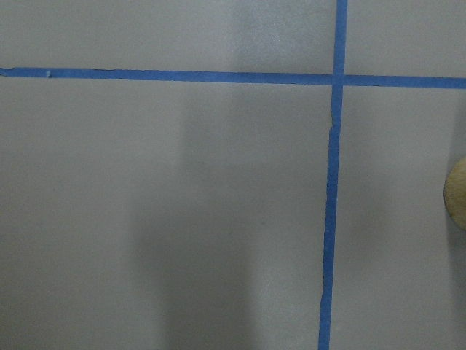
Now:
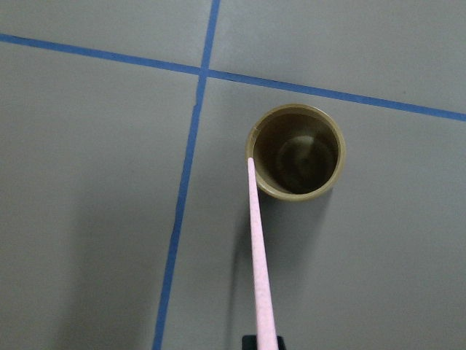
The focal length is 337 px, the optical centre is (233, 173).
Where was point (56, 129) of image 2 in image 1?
[163, 180]
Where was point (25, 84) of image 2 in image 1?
[118, 129]
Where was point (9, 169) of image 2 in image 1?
[119, 234]
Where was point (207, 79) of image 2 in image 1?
[344, 88]
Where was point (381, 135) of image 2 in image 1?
out of view
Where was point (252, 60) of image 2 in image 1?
[402, 52]
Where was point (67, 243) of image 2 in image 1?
[198, 316]
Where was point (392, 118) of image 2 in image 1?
out of view
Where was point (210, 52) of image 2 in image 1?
[342, 50]
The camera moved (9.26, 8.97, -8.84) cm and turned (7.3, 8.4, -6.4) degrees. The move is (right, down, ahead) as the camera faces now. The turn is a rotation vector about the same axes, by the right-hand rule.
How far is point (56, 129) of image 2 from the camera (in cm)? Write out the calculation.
Same point in image 1: (163, 180)
Lens distortion: small
Corrected for the turn = (163, 180) rotated by (-7.3, -8.4, 6.4) degrees = (106, 213)
Disparity in y = 213 − 129 = 84 px
Pixels from centre = 213 − 173 = 40 px
Depth = (focal length × move down − pixels from centre × move ahead) / disparity = (337 × 8.97 − 40 × (-8.84)) / 84 = (3022.89 − (-353.6)) / 84 = 3376.49 / 84 = 40.2 cm
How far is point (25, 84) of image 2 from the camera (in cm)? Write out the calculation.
Same point in image 1: (118, 129)
Lens distortion: small
Corrected for the turn = (118, 129) rotated by (-7.3, -8.4, 6.4) degrees = (65, 155)
Disparity in y = 155 − 84 = 71 px
Pixels from centre = 155 − 173 = -18 px
Depth = (focal length × move down − pixels from centre × move ahead) / disparity = (337 × 8.97 − (-18) × (-8.84)) / 71 = (3022.89 − 159.12) / 71 = 2863.77 / 71 = 40.3 cm
